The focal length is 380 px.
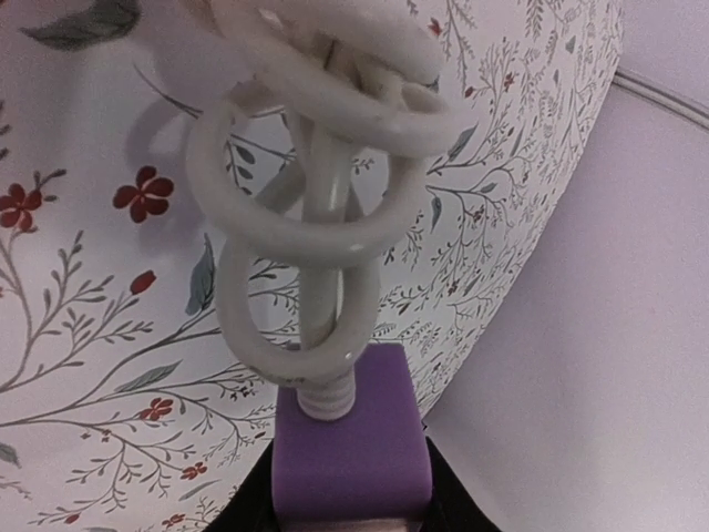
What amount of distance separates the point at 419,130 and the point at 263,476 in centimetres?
7.6

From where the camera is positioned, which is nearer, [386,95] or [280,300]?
[386,95]

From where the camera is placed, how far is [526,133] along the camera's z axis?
27.2 centimetres

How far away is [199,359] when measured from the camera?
14.3cm

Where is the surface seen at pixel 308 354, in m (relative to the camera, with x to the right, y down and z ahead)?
(-0.008, 0.017, 0.066)

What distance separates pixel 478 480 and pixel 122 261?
2.332 feet

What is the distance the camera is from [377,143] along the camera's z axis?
2.38 inches

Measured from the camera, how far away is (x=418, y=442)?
0.071m

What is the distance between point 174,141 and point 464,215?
0.698 ft

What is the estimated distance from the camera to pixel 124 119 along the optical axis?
0.078 metres

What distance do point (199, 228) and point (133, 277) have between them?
0.086 ft

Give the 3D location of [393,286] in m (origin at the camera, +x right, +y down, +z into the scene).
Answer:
(0.027, 0.017, 0.234)

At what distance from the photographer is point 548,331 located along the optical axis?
1.820 ft

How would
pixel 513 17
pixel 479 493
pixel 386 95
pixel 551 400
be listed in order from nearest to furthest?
1. pixel 386 95
2. pixel 513 17
3. pixel 551 400
4. pixel 479 493

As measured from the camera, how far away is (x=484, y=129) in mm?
216

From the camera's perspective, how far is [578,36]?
265 millimetres
